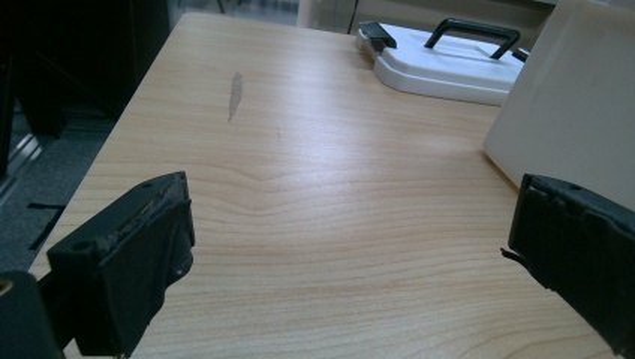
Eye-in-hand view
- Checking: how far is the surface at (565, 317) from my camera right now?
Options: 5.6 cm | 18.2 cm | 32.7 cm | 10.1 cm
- 18.2 cm
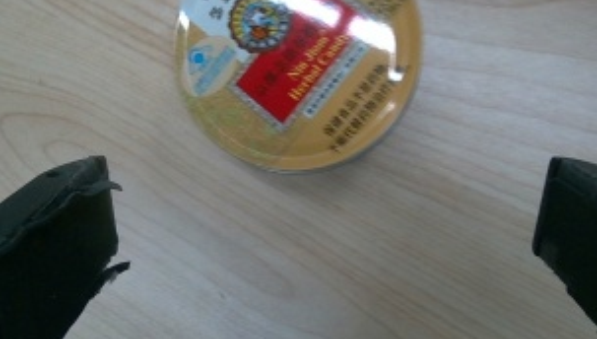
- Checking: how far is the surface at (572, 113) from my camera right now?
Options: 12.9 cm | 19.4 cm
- 12.9 cm
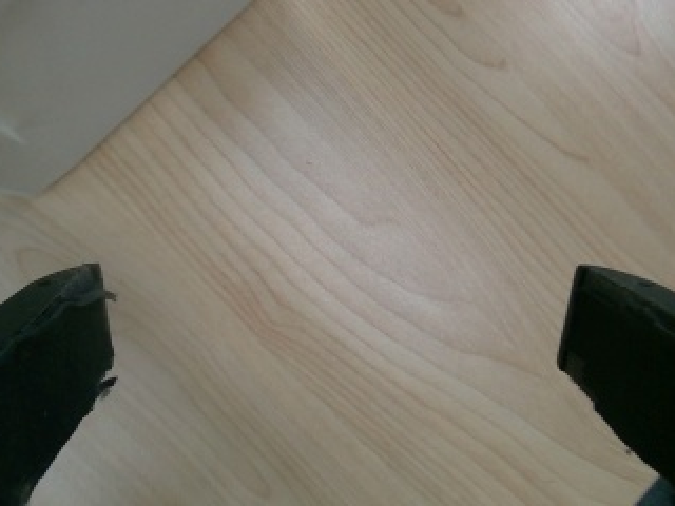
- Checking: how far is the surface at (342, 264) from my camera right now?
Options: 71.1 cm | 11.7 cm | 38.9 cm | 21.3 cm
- 21.3 cm
